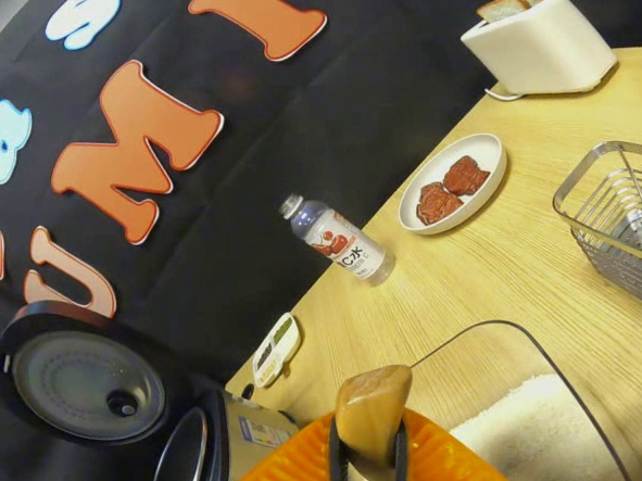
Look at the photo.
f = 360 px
Is point <481, 381> nearer to the point the photo was taken from than the wooden spoon located at <372, 413>? (yes/no)

No.

Need depth of point <475, 153> from the camera. Report lengths in m. Use a full sentence.

Point <475, 153> has a depth from the camera of 0.519 m.

How far does point <191, 249> lie from the point of view of this shot in m? Use a full sentence.

Looking through the camera, point <191, 249> is about 0.758 m away.

What's the extra depth of point <296, 32> beyond point <574, 154> in m? Use a full sentence.

The distance from the camera to point <296, 32> exceeds that to point <574, 154> by 0.276 m.

For this image, determine the depth of point <110, 430>. Report lengths in m. Use a full sentence.

Point <110, 430> appears at a camera distance of 0.326 m.

what depth is point <517, 195> at
Report lengths in m. Use a full sentence.

Measured from the camera, point <517, 195> is 0.385 m away.

Tell me how far it is between the wooden spoon located at <372, 413> and point <481, 381>. Report lengths in m. Use a full sentence.

From the wooden spoon located at <372, 413> to point <481, 381> it is 0.208 m.

